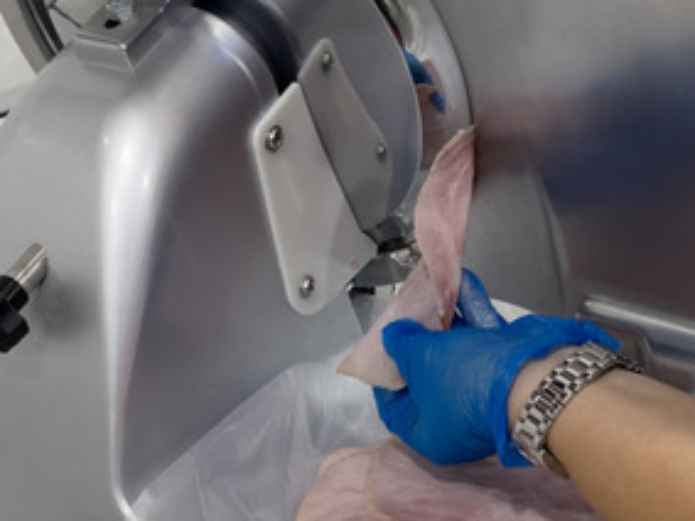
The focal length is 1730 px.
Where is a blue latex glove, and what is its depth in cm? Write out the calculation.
Position in the image: (467, 382)
Endpoints: (389, 426), (583, 320)
Apparent size = √((583 − 389)² + (426 − 320)²) = 221 px
Real size ≈ 10.5 cm
Distance from the camera = focal length × real size / apparent size = 1730 × 10.5 / 221 = 82.2 cm
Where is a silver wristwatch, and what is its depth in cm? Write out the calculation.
Position in the image: (558, 399)
Endpoints: (521, 455), (602, 347)
Apparent size = √((602 − 521)² + (455 − 347)²) = 135 px
Real size ≈ 6.2 cm
Distance from the camera = focal length × real size / apparent size = 1730 × 6.2 / 135 = 79.5 cm
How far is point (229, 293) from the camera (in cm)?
85.9
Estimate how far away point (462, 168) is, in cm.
86.2
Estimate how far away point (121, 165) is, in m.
0.808
